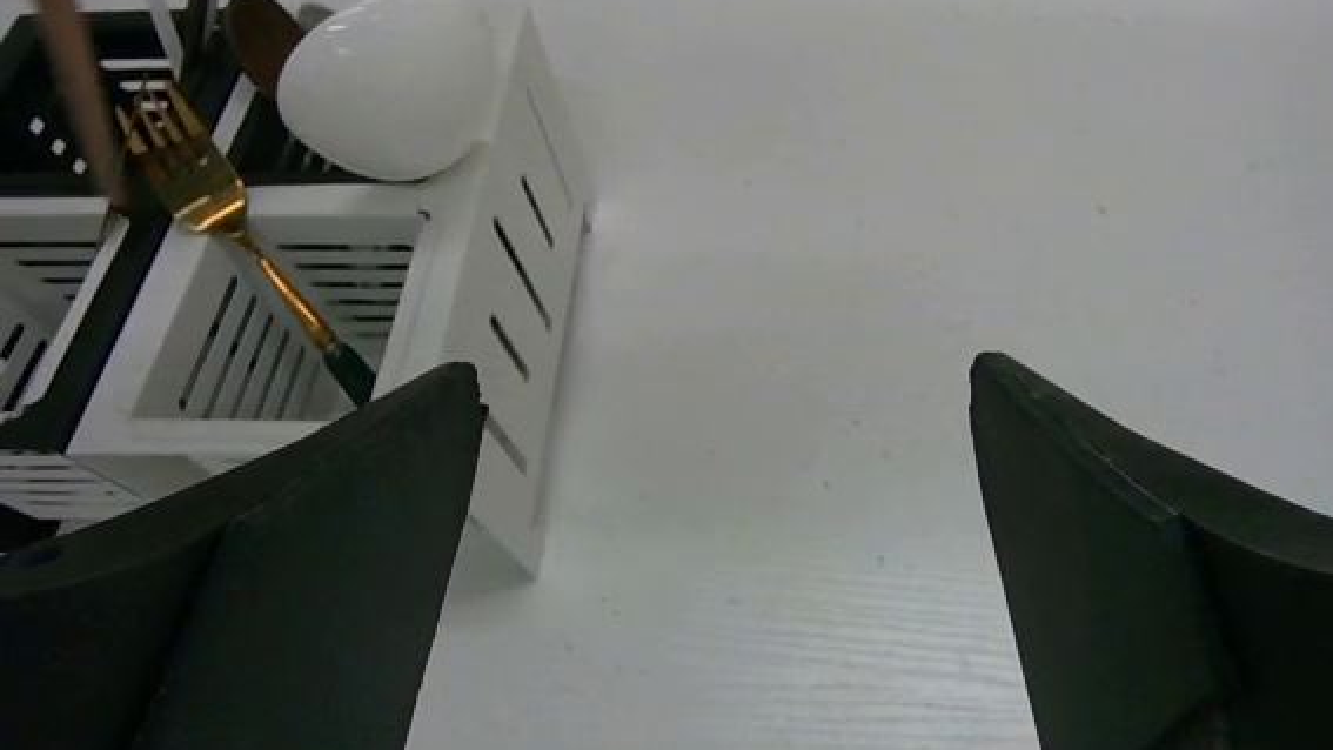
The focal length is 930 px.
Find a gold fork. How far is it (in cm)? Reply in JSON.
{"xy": [201, 196], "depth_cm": 30.4}
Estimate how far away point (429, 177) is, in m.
0.312
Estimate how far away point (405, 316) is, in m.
0.283
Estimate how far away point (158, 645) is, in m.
0.070
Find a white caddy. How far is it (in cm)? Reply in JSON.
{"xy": [504, 231], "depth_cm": 33.3}
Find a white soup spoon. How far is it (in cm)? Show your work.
Location: (389, 76)
Endpoints: (297, 137), (495, 38)
Size in the image = sqrt((495 - 297)^2 + (137 - 38)^2) = 221 px
True size: about 6.3 cm
Depth = focal length * true size / size in the image = 930 * 6.3 / 221 = 26.5 cm
